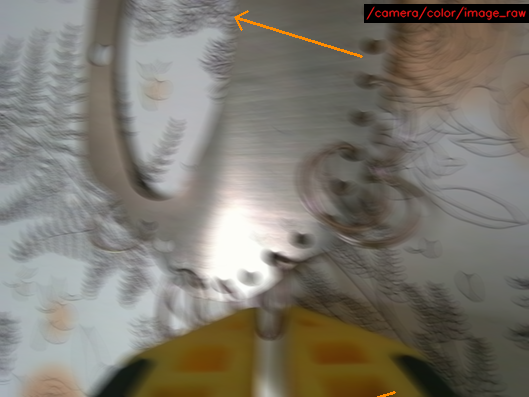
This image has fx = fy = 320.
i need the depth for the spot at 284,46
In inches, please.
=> 3.8
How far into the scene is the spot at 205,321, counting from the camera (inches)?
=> 4.3
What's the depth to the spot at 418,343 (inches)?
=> 3.4
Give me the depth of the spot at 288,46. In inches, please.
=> 3.8
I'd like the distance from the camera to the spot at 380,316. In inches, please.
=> 3.5
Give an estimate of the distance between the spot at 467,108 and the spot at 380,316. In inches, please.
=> 2.4
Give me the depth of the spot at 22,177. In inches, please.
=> 5.7
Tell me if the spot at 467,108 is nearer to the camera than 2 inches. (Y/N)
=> N
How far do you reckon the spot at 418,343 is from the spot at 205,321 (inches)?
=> 2.6
